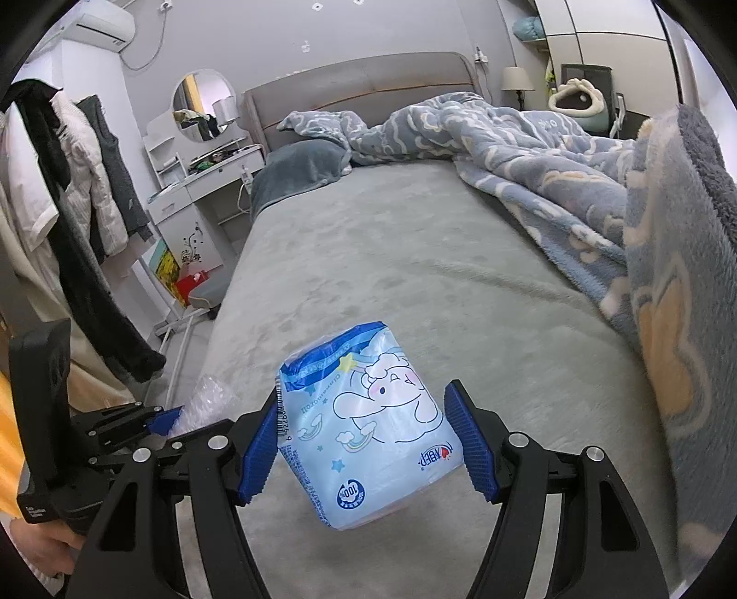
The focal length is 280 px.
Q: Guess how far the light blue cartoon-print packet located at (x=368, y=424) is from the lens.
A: 9.2 cm
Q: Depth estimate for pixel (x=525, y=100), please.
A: 156.0 cm
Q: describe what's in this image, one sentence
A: A black gripper holds a light blue cartoon-print packet over a grey-covered bed in a bedroom, with a rumpled blanket on the right and clothes hanging on the left.
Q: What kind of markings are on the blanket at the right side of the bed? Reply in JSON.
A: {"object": "blanket", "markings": "light cloud-like and rounded shapes on a blue-grey background"}
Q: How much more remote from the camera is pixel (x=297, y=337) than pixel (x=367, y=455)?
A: 21.5 cm
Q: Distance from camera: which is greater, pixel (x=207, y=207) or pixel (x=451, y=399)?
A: pixel (x=207, y=207)
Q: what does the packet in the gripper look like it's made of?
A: It looks like thin, glossy plastic film.
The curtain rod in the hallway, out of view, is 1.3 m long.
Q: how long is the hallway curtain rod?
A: The hallway curtain rod is 1.3 m long.
